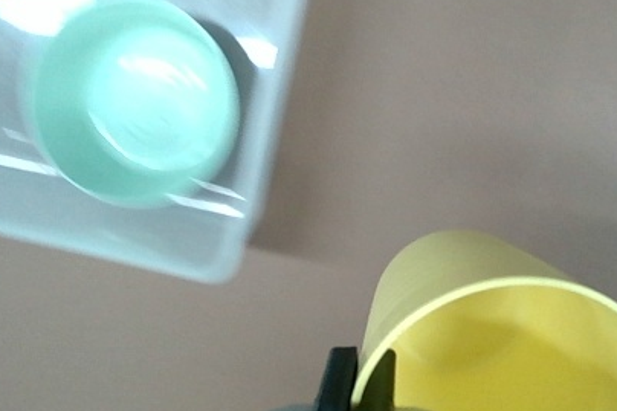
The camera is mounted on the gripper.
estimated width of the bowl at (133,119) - 12.6 centimeters
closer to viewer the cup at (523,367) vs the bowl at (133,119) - the cup
